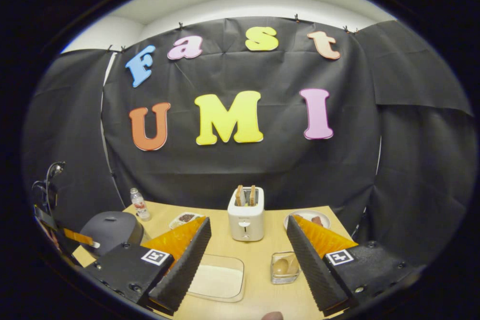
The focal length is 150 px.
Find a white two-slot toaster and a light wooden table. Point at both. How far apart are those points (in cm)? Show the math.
White two-slot toaster: pixel (246, 216), depth ≈ 47.9 cm
Light wooden table: pixel (267, 252), depth ≈ 45.4 cm
Difference in the image plane ≈ 18.0 cm
Depth difference = 47.9 − 45.4 = 2.5 cm
Straight-line distance = √(difference in the image plane² + depth difference²) = √(18.0² + 2.5²) = 18.2 cm
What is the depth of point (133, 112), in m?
0.749
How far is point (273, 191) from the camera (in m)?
0.842
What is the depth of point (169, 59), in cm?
69.8
